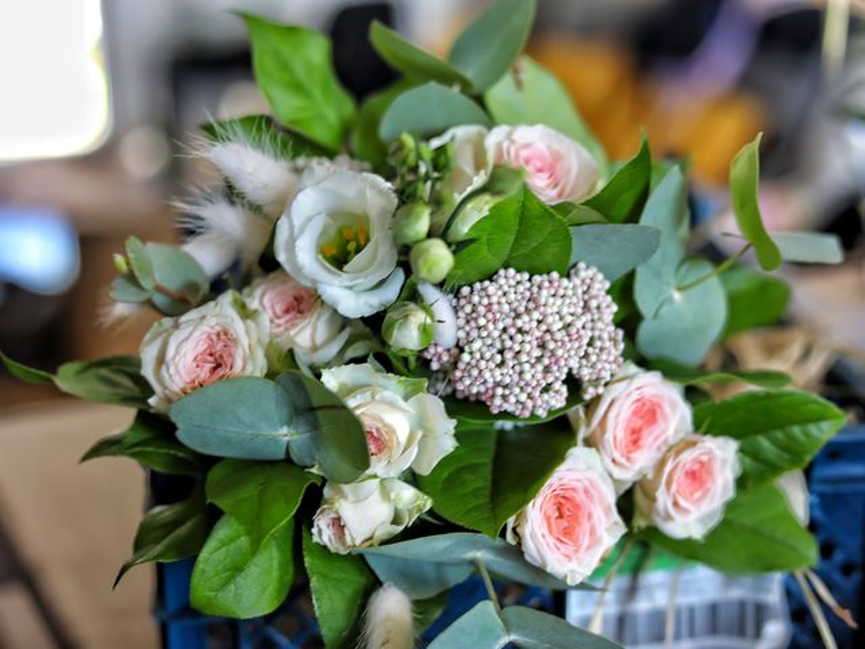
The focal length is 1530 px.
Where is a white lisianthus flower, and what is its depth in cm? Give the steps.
Position in the image: (342, 239)
Endpoints: (318, 165), (365, 315)
Size in the image = sqrt((365 - 318)^2 + (315 - 165)^2) = 157 px
Actual size: about 5.8 cm
Depth = focal length * actual size / size in the image = 1530 * 5.8 / 157 = 56.5 cm
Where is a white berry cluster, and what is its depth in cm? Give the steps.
Position in the image: (531, 340)
Endpoints: (431, 368), (612, 318)
Size in the image = sqrt((612 - 431)^2 + (368 - 318)^2) = 188 px
Actual size: about 6.9 cm
Depth = focal length * actual size / size in the image = 1530 * 6.9 / 188 = 56.2 cm
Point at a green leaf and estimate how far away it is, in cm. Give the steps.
Position in the image: (471, 553)
Endpoints: (360, 550), (592, 588)
Size in the image = sqrt((592 - 360)^2 + (588 - 550)^2) = 235 px
Actual size: about 8.9 cm
Depth = focal length * actual size / size in the image = 1530 * 8.9 / 235 = 57.9 cm
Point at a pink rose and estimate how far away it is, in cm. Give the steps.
Position in the image: (571, 519)
Endpoints: (549, 572), (596, 453)
Size in the image = sqrt((596 - 549)^2 + (572 - 453)^2) = 128 px
Actual size: about 4.8 cm
Depth = focal length * actual size / size in the image = 1530 * 4.8 / 128 = 57.4 cm
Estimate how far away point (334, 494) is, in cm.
55.9
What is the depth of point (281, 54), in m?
0.671
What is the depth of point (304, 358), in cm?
57.1
